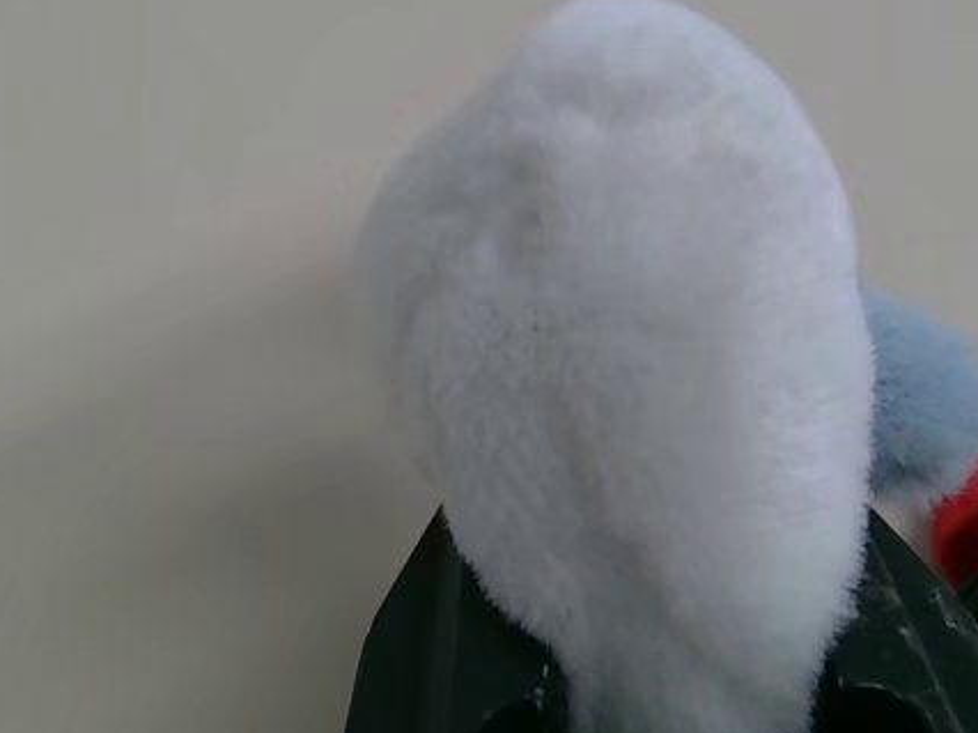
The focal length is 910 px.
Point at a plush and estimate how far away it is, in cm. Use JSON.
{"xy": [621, 318], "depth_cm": 6.2}
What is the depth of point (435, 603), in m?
0.064
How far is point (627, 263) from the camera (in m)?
0.062
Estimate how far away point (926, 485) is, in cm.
8.5
